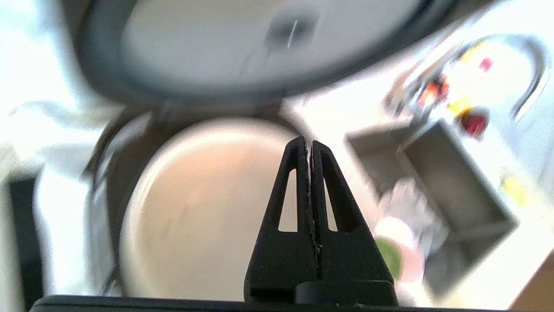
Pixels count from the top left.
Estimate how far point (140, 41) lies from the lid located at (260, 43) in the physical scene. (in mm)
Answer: 80 millimetres
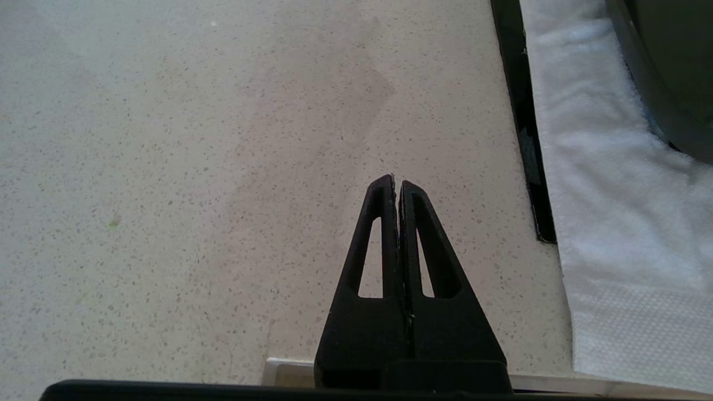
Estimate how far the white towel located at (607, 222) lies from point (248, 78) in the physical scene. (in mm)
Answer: 355 millimetres
